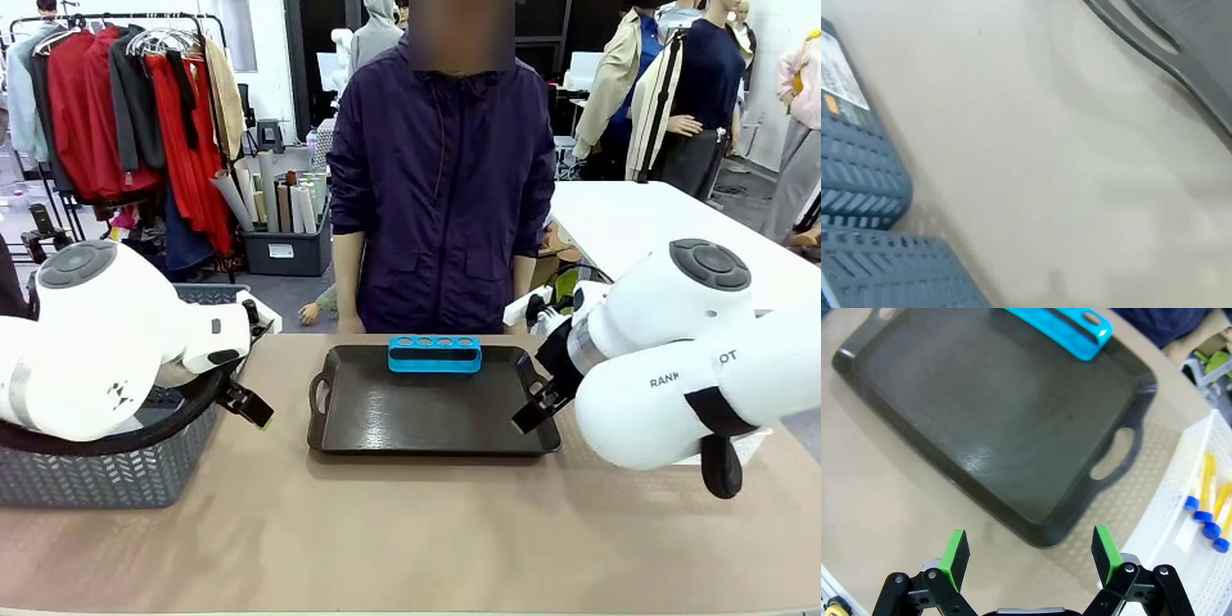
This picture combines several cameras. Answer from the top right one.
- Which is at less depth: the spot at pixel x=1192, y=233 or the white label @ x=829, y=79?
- The spot at pixel x=1192, y=233.
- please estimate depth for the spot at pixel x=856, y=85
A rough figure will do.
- Approx. 30 centimetres.
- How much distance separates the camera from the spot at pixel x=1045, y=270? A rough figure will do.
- Approx. 25 centimetres.
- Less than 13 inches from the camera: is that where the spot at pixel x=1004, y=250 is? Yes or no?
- Yes.
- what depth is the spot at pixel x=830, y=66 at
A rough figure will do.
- Approx. 28 centimetres.
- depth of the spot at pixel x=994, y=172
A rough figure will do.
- Approx. 27 centimetres.
